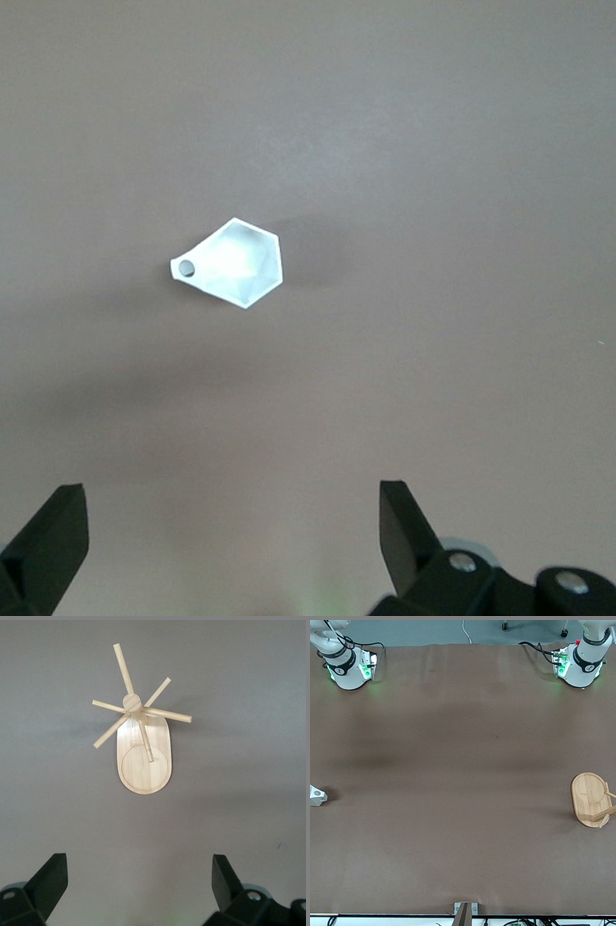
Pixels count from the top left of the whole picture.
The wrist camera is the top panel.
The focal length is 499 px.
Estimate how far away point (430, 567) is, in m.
0.106
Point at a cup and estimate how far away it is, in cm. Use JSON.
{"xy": [239, 263], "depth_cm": 53.7}
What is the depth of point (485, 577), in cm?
9.9
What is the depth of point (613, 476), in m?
0.638
